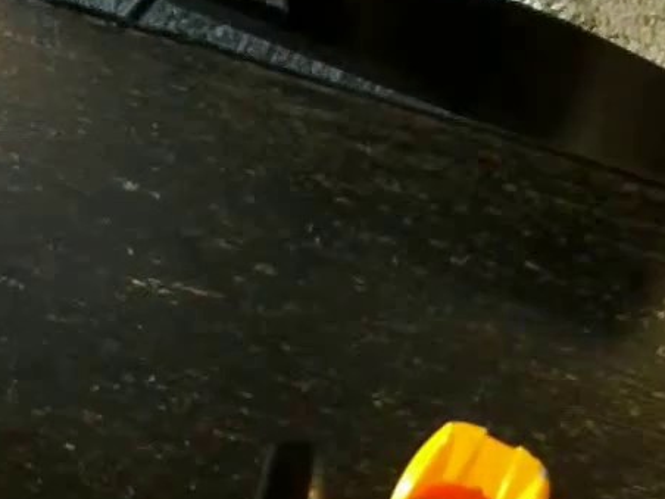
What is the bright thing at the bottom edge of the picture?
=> It's a glossy yellow-orange object, probably plastic, but too little of it is in view to say exactly what it is.
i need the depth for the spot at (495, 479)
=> It's roughly 21.2 cm from the lens.
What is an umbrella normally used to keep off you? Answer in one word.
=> Rain
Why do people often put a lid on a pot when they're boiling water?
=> A lid traps heat and steam, so the water boils faster and uses less energy.
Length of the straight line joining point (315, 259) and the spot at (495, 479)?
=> 7.3 cm
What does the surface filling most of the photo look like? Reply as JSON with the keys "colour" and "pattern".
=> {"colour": "dark brown or black", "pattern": "small light flecks"}
